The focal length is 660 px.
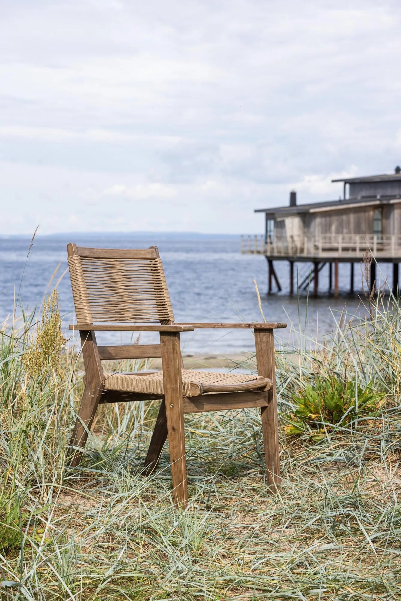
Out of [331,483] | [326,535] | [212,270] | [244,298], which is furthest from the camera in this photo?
[212,270]

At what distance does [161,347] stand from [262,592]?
1.02m

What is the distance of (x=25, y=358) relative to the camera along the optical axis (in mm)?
2637

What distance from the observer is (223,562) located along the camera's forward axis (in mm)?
2271

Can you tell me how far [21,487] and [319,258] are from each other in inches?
1018

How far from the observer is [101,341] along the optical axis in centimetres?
1234

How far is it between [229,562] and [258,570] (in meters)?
0.13

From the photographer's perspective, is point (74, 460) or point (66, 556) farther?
point (74, 460)

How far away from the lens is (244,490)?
3178 millimetres

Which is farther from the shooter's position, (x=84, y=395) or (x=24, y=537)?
(x=84, y=395)

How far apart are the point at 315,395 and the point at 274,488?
0.72 m

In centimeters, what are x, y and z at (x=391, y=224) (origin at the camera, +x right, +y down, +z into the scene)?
(817, -327, 2802)

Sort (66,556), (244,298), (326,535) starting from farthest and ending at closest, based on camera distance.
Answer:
(244,298), (326,535), (66,556)

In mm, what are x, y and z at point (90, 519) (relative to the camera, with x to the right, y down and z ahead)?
(-439, 874, 2613)

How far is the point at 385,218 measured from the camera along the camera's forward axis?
28.2m

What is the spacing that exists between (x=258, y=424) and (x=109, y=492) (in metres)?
1.32

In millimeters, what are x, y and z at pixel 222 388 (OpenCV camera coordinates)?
(92, 374, 2781)

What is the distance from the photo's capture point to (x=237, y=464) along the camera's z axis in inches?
137

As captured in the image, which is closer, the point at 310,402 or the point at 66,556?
the point at 66,556

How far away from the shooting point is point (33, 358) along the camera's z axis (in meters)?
2.62

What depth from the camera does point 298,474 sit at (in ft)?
10.5

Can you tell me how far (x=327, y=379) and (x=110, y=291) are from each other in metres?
1.35

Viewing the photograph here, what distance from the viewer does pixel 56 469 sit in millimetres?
2799
